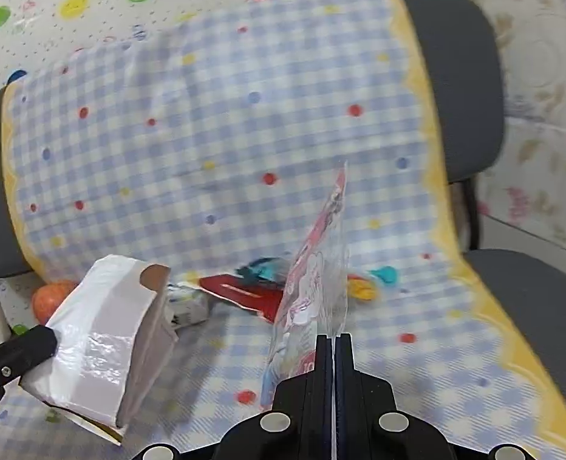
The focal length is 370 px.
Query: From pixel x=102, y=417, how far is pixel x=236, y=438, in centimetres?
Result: As the crow flies, pixel x=102, y=417 to pixel x=236, y=438 is 13.6cm.
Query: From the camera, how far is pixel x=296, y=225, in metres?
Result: The distance between the lens and pixel x=296, y=225 is 0.460m.
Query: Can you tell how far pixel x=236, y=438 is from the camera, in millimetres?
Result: The distance from the camera to pixel x=236, y=438 is 70mm.
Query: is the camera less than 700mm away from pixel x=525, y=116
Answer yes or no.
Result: yes
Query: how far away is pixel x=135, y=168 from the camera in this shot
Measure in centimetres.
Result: In this image, the depth of pixel x=135, y=168 is roughly 42.6cm.
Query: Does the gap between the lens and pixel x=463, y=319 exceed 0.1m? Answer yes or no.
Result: yes
